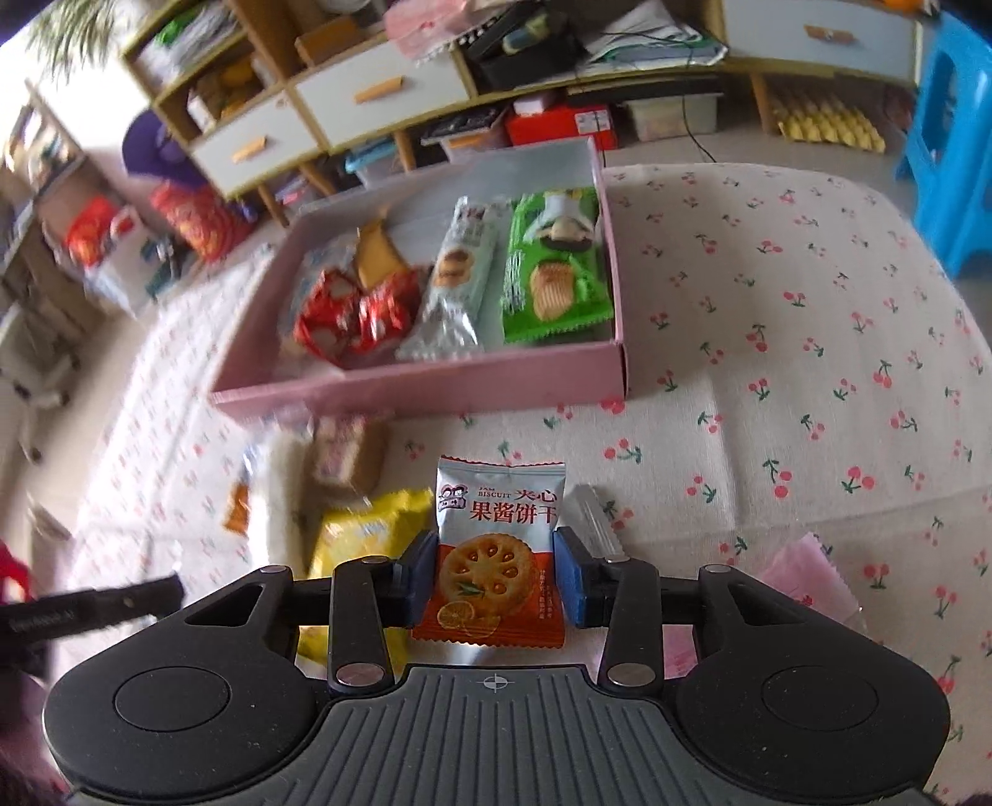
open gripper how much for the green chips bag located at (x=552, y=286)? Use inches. Best guess: 1.9 inches.
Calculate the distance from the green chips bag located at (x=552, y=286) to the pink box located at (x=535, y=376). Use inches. Straight line: 1.9 inches.
